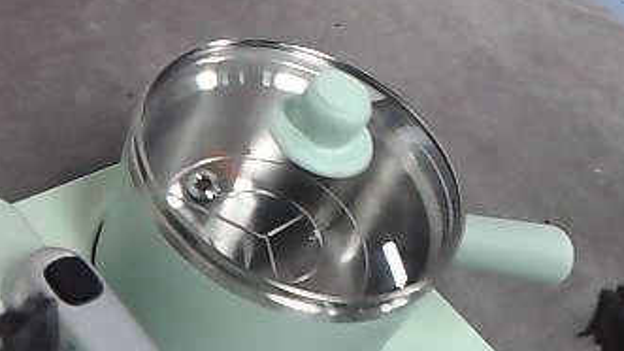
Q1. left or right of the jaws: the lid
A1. left

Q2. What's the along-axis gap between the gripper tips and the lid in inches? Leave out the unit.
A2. 9.2

